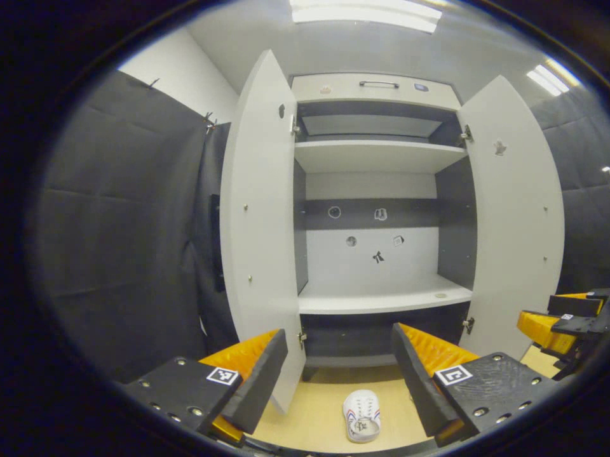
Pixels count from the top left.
- Depth check: is the point at (452, 144) in front of the point at (342, 134) from the camera's point of view?
= yes
- I'd like to know which is nearer the camera: the point at (355, 263) or the point at (373, 296).
= point at (373, 296)
- distance from the point at (355, 263) to the point at (452, 144)? [inches] A rough figure will do. Leave out the unit.
= 22
- What's the camera's distance to the point at (318, 236)? [inches] A rough figure will do. Leave out the unit.
= 26
- Kindly provide the distance between the point at (359, 207) and the point at (342, 134). [inches] A rough figure will do. Leave out the unit.
= 13
- Tell which is farther away: the point at (347, 303) or the point at (359, 207).
= point at (359, 207)
- Give the 3D distance separating the point at (347, 303) and the point at (318, 236). [inches] A rough figure will do. Leave out the unit.
= 11
